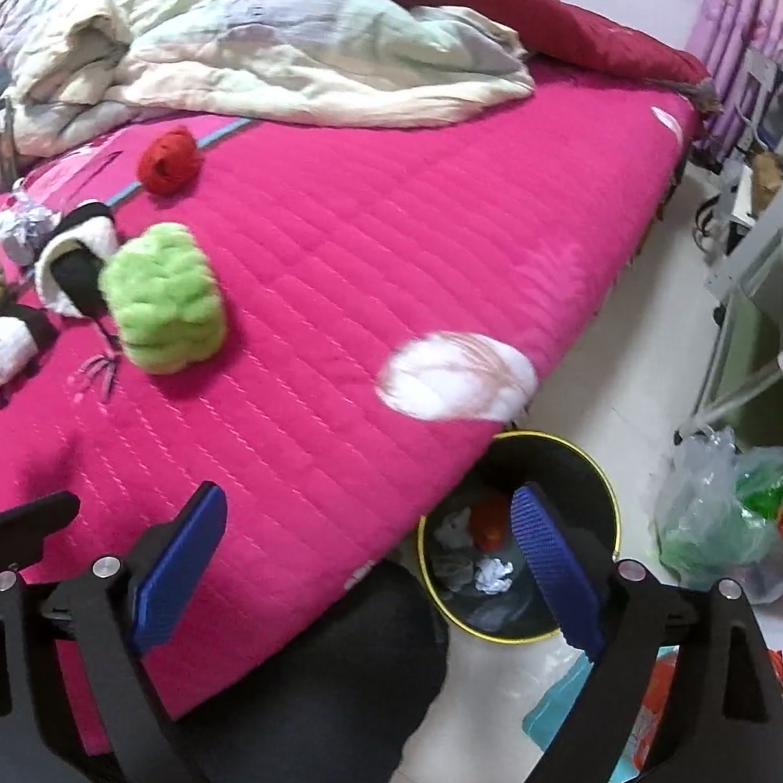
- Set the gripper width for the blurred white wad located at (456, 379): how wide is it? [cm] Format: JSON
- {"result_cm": 5.0}
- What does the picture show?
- It shows a gripper over a pink-covered bed with small soft items on it and a trash bin next to it.
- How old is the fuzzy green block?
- Can't tell from a photo.
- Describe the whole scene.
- A bed with a bright pink quilted cover fills much of the view, with a rumpled pale blanket at the far end and a fuzzy green block, a red ball-like item and some black and white items on it. Beside the bed, a dark bin with a yellow rim holds some trash, and plastic bags lie on the pale floor. Black gripper jaws with blue pads reach in from the bottom.
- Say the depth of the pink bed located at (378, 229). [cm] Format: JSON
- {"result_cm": 24.2}
